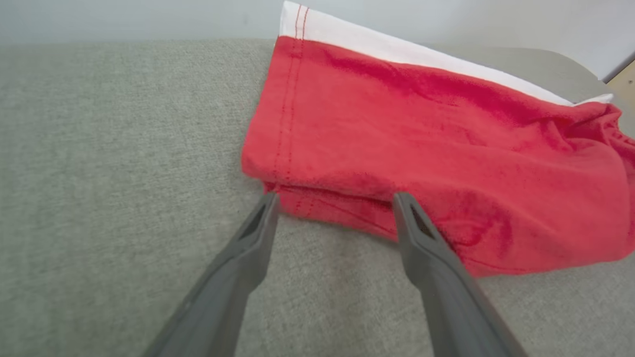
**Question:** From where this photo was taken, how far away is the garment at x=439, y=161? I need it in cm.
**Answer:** 13.9 centimetres

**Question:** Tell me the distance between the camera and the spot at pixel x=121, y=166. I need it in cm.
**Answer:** 11.8 centimetres

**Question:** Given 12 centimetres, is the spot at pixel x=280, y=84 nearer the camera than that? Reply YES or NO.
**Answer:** NO

